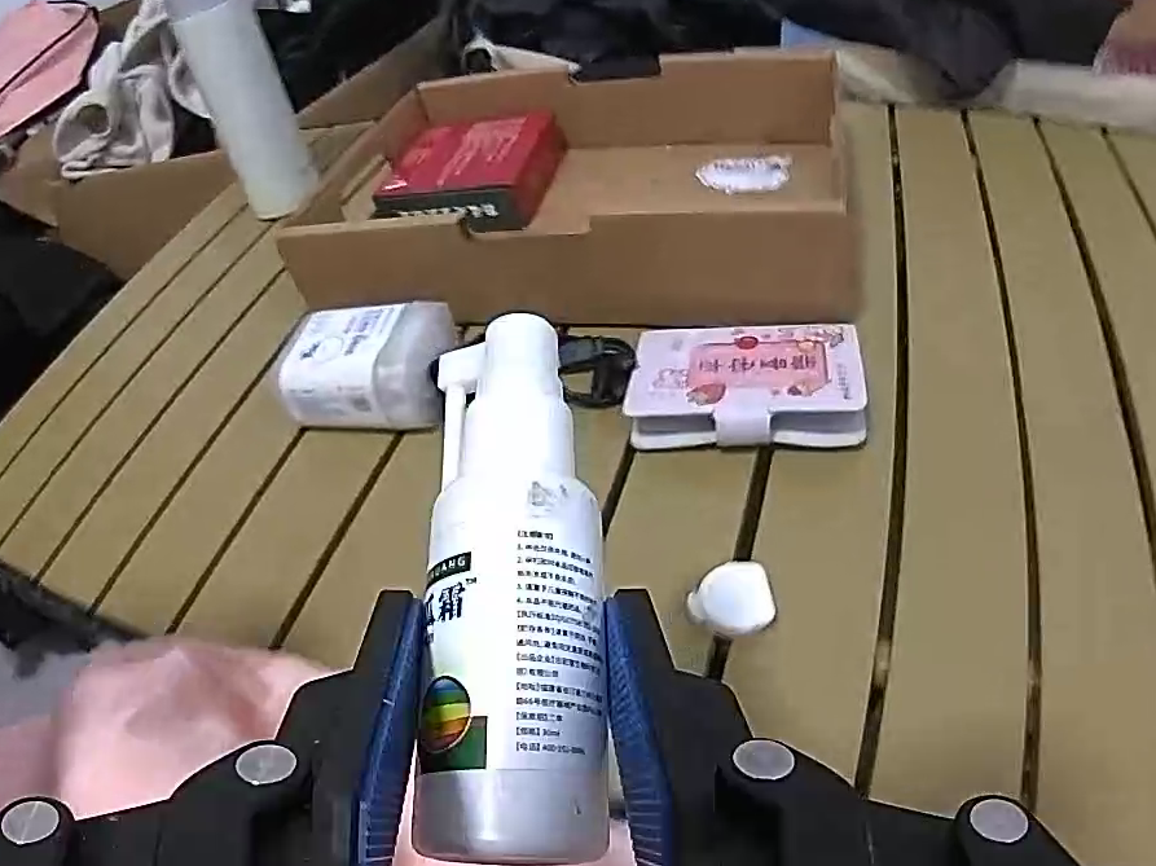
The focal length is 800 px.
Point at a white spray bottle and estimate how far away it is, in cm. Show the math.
Pixel: (514, 565)
Edge pixels: (425, 588), (605, 591)
Size in the image = sqrt((605 - 425)**2 + (591 - 588)**2) = 180 px
Physical size ~ 2.6 cm
Distance from the camera = focal length * physical size / size in the image = 800 * 2.6 / 180 = 11.6 cm
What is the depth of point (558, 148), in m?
0.546
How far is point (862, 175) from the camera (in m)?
0.471
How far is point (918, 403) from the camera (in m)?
0.326
